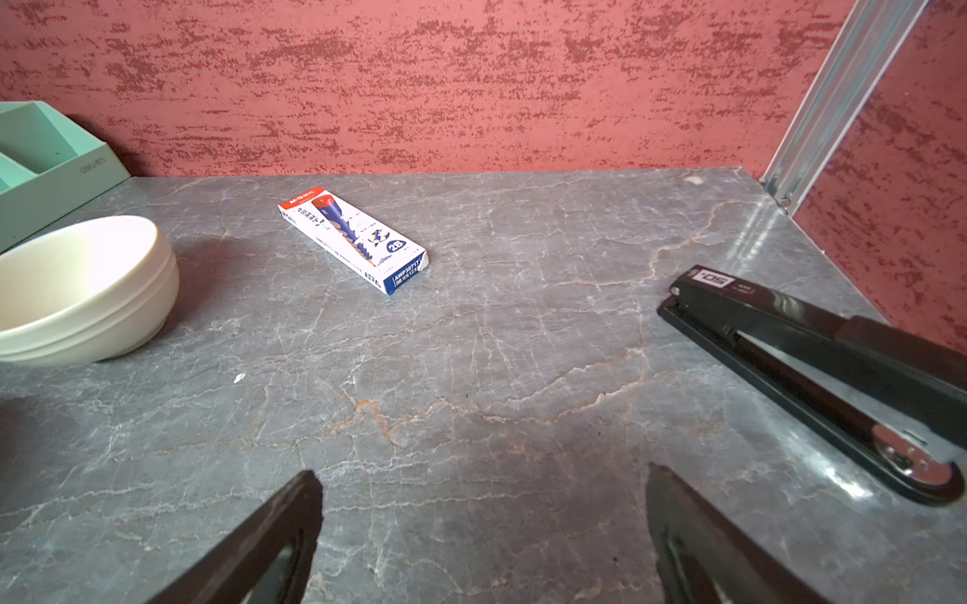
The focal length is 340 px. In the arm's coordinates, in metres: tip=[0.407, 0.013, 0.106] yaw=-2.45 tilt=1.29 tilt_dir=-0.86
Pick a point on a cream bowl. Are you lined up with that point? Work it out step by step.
Cream bowl: at (109, 290)
Going straight down, the gripper lands at: (492, 568)
Gap right in the picture: about -0.231 m
Gap up in the picture: about 0.118 m
Picture right, in the arm's axes = (cos(yaw), sin(yaw)) = (cos(-2.45), sin(-2.45)) = (-0.770, -0.638)
Picture up, in the arm's axes = (-sin(yaw), cos(yaw)) = (0.638, -0.770)
Move = gap right * picture right + gap up * picture up = -0.231 * (-0.770, -0.638) + 0.118 * (0.638, -0.770) = (0.253, 0.057) m
Target = tip + move = (0.407, 0.013) + (0.253, 0.057) = (0.660, 0.070) m
Distance to move = sqrt(0.253^2 + 0.057^2) = 0.259 m
Lined up (within 0.02 m)? 0.259 >= 0.02, so no
